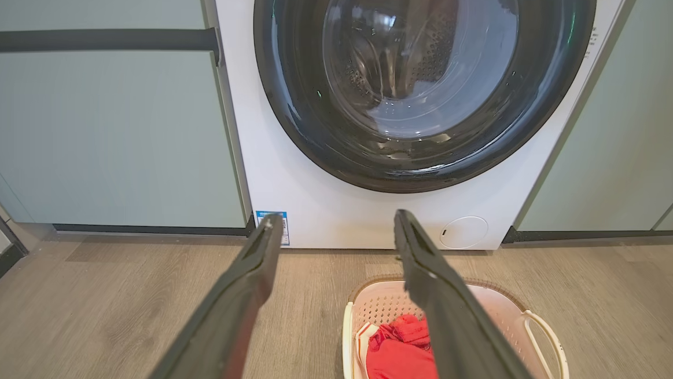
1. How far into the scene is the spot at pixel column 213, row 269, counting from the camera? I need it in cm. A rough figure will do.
approximately 69 centimeters
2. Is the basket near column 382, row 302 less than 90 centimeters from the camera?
yep
